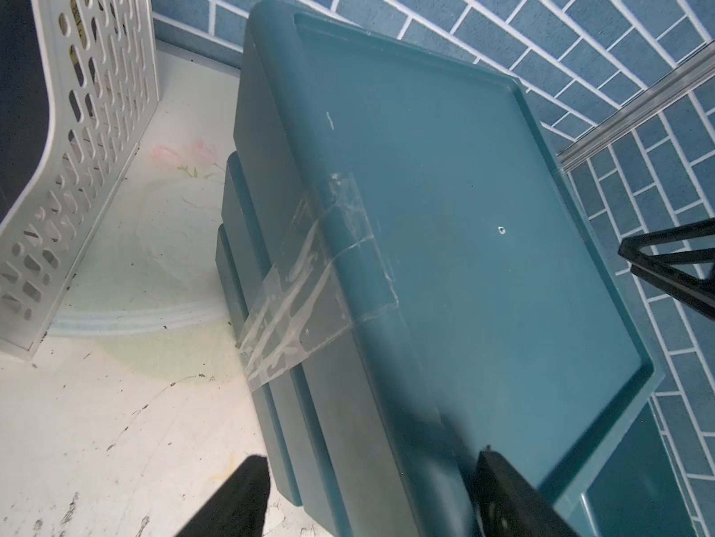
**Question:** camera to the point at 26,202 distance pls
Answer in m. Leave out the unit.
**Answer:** 0.183

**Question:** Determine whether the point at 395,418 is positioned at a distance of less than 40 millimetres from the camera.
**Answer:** nope

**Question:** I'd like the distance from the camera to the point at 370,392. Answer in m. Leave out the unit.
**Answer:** 0.079

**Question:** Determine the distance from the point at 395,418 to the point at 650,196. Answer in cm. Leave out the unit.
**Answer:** 72.4

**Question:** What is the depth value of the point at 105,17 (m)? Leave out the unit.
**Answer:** 0.211

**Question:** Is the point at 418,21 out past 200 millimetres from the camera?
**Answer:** yep

